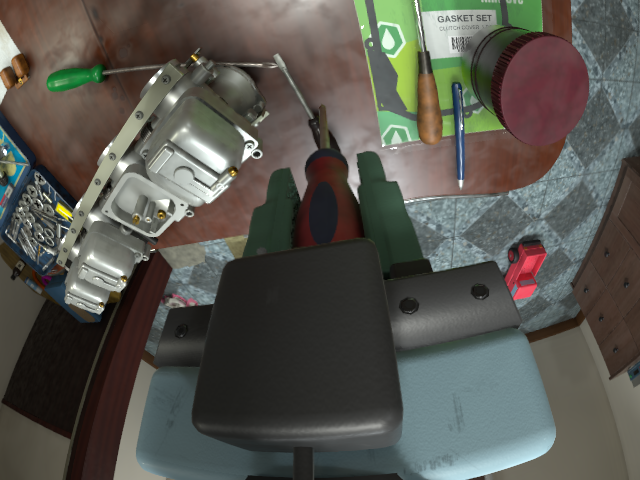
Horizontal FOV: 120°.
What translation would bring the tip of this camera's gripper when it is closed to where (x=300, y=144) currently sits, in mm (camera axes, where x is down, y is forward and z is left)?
(-71, 156, 25)

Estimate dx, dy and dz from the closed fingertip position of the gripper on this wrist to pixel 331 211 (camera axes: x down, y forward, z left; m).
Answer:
(0.019, -0.042, 0.000)

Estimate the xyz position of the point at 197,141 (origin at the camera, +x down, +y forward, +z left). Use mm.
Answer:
(-56, 159, 70)

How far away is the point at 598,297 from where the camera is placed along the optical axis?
4.431 feet

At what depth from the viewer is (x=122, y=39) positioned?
0.215 m

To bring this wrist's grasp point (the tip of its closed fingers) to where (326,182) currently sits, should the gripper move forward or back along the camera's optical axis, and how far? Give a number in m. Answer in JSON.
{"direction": "back", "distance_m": 0.023}

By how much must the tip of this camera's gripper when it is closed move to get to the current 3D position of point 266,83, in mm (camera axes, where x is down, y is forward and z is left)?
(-121, 109, 56)

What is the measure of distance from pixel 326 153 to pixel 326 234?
6.7 centimetres

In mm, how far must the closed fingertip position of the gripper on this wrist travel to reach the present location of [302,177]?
191

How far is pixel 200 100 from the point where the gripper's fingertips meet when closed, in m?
0.095

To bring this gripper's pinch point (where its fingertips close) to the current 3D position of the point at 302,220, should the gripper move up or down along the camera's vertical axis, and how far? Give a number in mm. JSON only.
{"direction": "down", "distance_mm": 22}

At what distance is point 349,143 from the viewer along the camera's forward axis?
1.020 ft

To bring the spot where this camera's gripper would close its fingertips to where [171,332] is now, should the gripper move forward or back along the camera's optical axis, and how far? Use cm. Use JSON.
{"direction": "back", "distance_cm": 7.8}

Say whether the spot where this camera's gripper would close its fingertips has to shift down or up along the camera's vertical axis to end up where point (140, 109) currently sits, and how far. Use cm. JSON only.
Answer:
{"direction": "up", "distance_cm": 6.3}

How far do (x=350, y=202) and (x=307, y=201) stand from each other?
18mm

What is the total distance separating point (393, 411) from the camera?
0.110 feet

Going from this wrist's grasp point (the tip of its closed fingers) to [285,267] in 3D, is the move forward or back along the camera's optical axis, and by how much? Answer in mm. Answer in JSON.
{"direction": "back", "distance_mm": 100}

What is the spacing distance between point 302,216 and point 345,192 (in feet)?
0.073

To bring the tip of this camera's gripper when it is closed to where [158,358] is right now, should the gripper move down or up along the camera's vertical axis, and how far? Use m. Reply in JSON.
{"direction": "down", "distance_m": 0.062}

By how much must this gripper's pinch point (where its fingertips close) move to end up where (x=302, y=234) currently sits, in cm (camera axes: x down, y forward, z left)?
(2.8, -4.5, 1.1)
